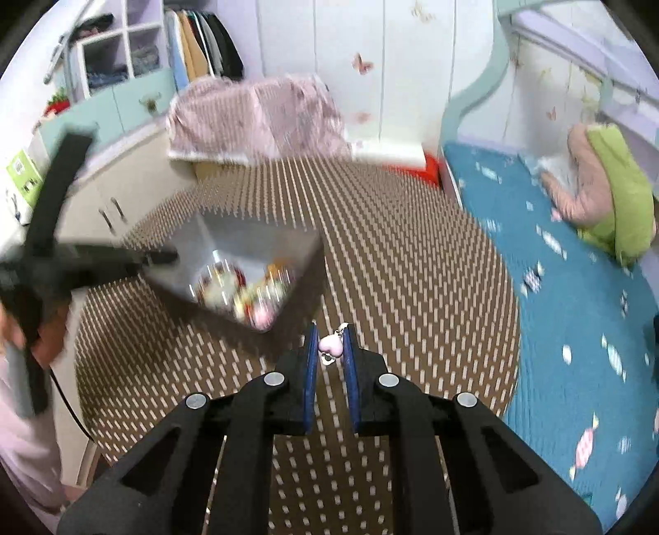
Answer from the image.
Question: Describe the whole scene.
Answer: A black gripper with blue tips is holding a small pink charm in front of a round table with a brown and white patterned cover. An open grey box of small colourful trinkets is also in view, and a second black gripper is held by a hand on the left. Around the table are a bed with blue bedding, pale cabinets, hanging clothes and a white panelled wall with butterflies.

Question: Let me know the depth of the spot at pixel (x=517, y=322).
Answer: around 19.4 cm

Question: Estimate the distance from the camera to the small pink heart charm located at (x=330, y=346).
Answer: around 12.4 cm

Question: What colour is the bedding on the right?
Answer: Teal blue with a small print

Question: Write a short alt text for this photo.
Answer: A gripper holds a small pink charm above a round brown patterned table in a bedroom.

Question: Find how much deeper the spot at pixel (x=361, y=201) is than the spot at pixel (x=221, y=235) in this image.
Answer: around 9.4 cm

